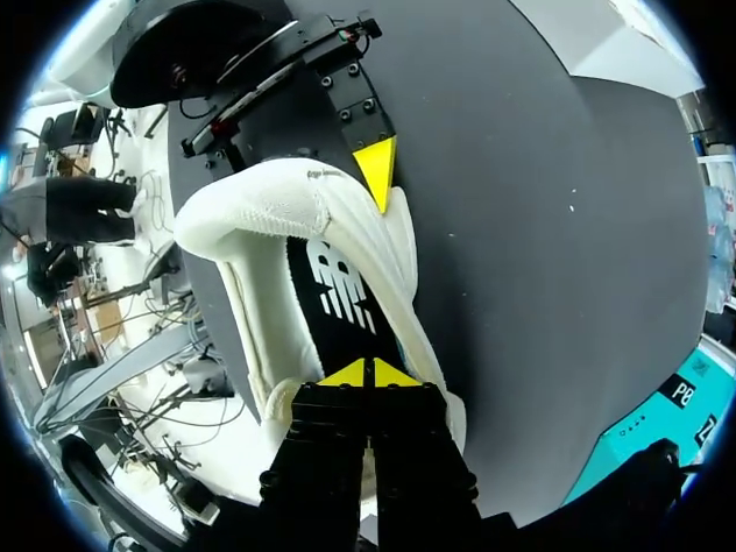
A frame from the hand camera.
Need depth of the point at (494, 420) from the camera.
The distance between the lens and the point at (494, 420) is 17.4cm.
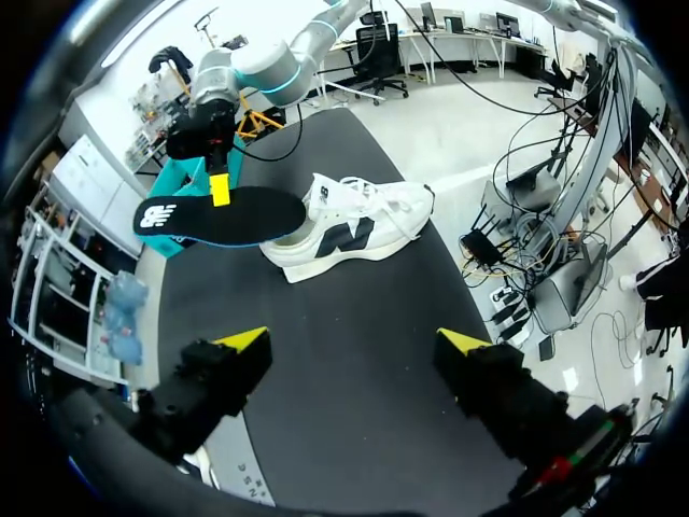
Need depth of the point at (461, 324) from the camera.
The distance between the lens and the point at (461, 324) is 28.3cm.
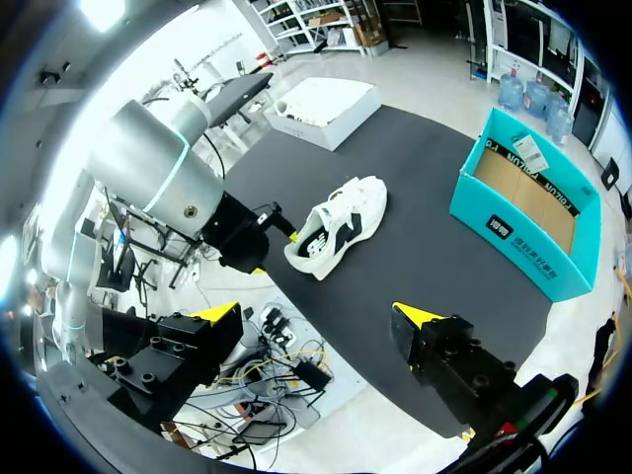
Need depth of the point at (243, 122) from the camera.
The distance between the lens and the point at (243, 122) is 277.6cm.
